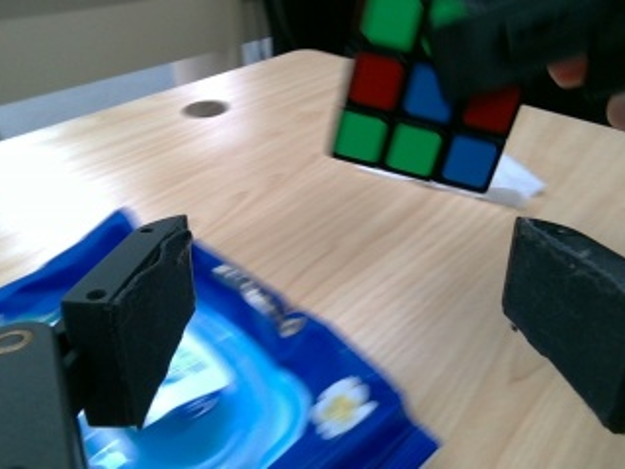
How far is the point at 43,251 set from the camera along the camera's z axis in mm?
278

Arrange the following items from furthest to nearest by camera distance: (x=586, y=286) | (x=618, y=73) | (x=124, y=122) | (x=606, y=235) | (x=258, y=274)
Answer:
(x=124, y=122), (x=606, y=235), (x=258, y=274), (x=618, y=73), (x=586, y=286)

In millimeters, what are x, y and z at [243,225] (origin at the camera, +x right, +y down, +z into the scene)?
(-49, -6, 300)

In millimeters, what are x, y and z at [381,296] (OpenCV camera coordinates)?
(40, 36, 248)

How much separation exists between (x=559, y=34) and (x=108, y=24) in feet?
5.62

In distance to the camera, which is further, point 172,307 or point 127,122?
point 127,122

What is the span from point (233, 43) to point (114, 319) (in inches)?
79.99

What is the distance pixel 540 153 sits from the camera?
0.39 metres

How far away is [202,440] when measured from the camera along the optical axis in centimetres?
15.3

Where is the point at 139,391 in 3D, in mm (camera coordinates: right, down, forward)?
(-29, 27, 71)

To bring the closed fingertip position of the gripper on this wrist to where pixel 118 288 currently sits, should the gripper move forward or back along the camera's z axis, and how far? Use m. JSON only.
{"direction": "back", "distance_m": 0.045}

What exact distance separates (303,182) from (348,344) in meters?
0.19

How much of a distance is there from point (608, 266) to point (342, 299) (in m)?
0.18

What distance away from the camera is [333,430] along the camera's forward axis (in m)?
0.15

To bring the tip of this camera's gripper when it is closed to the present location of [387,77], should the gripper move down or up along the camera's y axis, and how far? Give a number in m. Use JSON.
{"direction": "up", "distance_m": 0.049}

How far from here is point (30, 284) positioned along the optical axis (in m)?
0.21

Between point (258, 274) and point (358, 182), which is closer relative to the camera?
point (258, 274)

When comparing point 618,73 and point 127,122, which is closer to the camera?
point 618,73

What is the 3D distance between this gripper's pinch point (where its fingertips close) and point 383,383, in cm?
7.0

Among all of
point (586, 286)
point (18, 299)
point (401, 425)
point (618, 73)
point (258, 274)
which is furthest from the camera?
point (258, 274)

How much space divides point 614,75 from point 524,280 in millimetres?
73

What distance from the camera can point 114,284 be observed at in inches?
2.69

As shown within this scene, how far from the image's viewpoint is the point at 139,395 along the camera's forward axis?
0.07 m

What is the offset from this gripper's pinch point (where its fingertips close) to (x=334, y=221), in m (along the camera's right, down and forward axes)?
(0.008, -0.011, 0.193)

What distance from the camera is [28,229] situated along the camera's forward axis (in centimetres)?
29.6

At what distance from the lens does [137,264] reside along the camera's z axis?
74 millimetres
